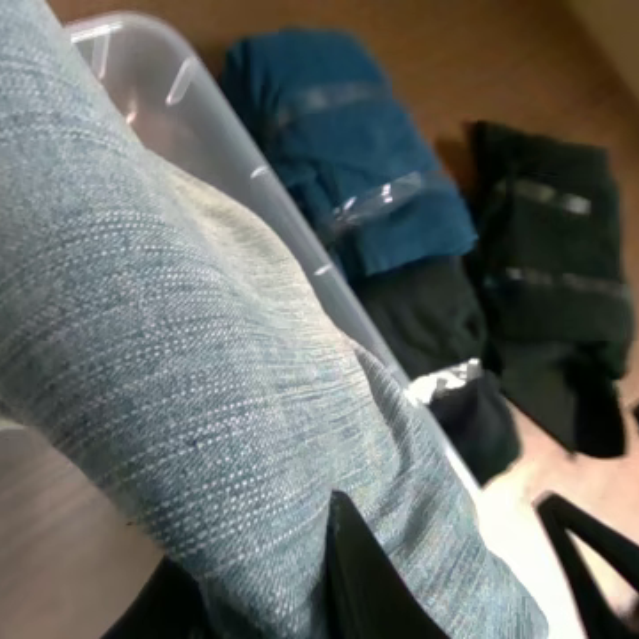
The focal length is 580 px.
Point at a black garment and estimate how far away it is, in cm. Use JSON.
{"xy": [552, 290], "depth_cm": 44.1}
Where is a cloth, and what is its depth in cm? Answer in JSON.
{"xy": [304, 82], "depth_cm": 36.0}
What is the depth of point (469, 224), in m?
0.412
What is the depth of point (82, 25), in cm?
24.9
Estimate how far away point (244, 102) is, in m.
0.369
